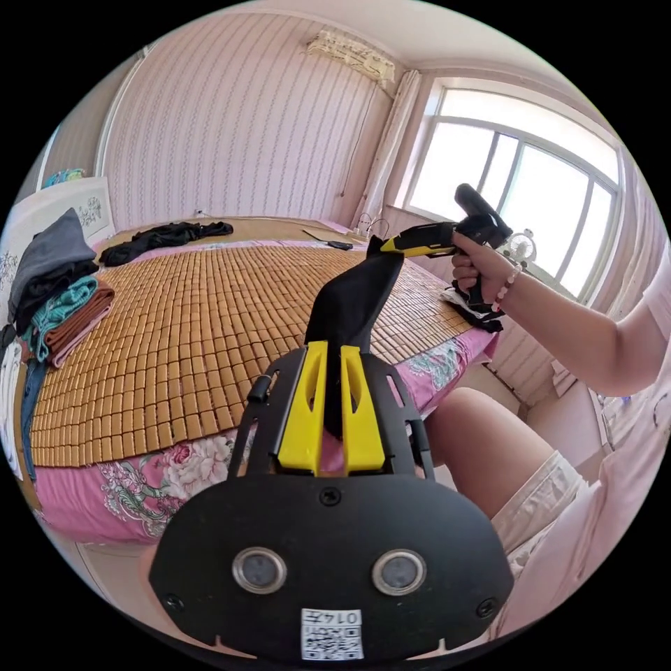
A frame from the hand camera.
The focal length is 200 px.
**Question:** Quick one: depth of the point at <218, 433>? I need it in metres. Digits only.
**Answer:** 0.26

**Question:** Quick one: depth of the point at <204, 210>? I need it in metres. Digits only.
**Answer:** 1.41

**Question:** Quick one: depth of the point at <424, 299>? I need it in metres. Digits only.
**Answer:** 0.91

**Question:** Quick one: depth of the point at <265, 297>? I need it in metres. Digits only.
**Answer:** 0.59

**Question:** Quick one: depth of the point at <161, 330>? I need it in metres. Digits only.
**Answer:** 0.38

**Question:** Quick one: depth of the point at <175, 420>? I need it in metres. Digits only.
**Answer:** 0.25

